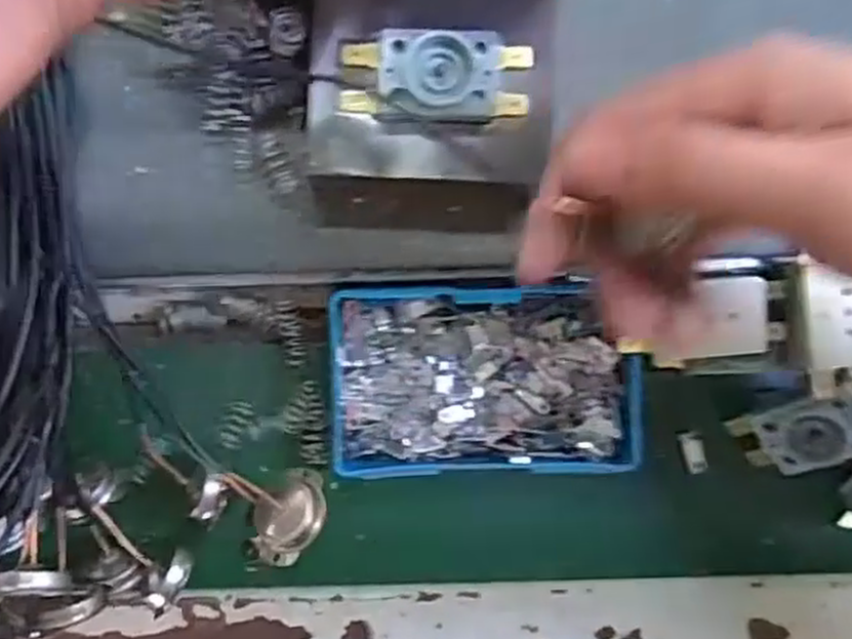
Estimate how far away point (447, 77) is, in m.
0.252
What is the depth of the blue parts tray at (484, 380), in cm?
30.6
